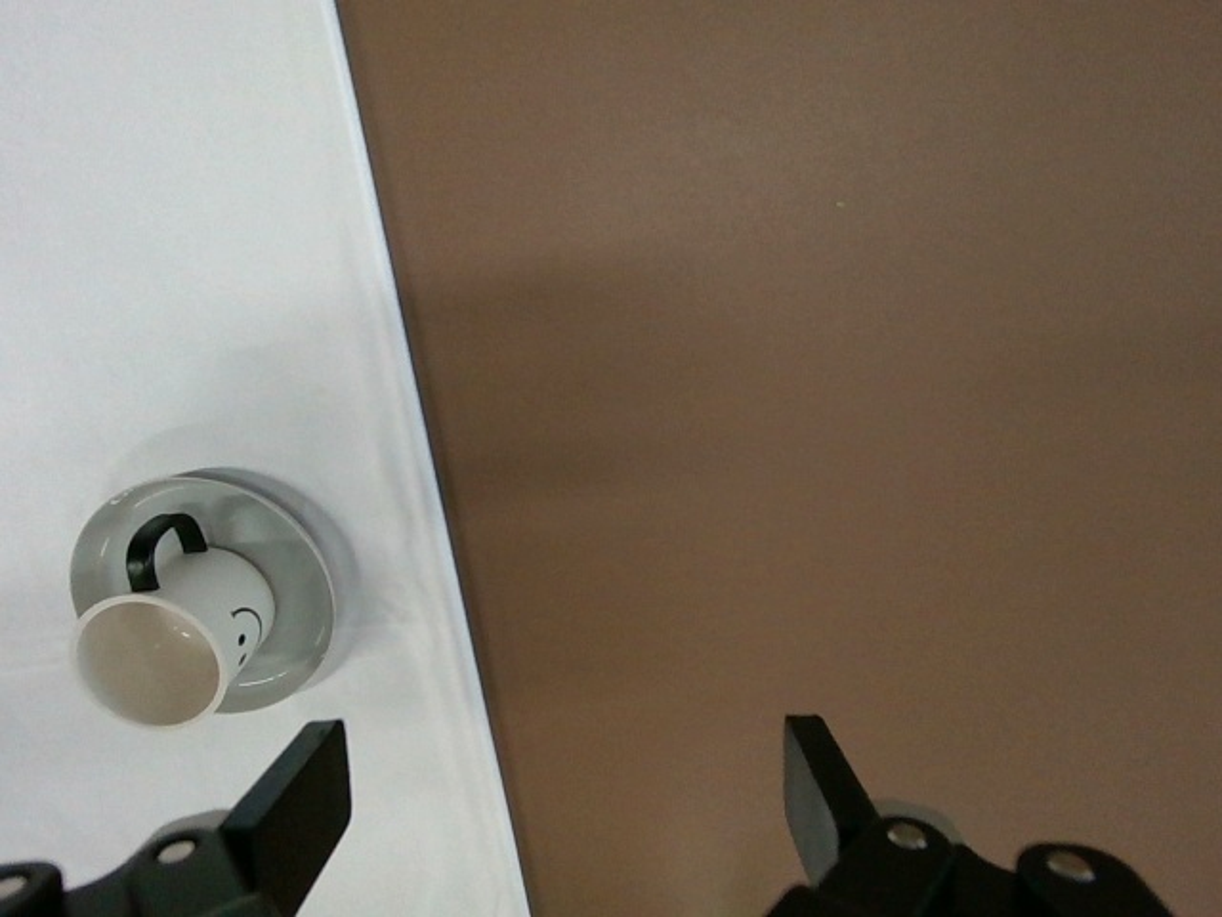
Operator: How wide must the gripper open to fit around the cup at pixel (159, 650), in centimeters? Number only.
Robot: 8.2
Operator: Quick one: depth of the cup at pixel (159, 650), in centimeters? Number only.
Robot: 47.7
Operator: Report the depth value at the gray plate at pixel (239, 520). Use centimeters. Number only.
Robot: 51.1
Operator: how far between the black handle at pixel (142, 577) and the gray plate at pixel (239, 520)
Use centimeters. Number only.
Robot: 7.7
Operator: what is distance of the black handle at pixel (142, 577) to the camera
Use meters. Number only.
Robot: 0.445
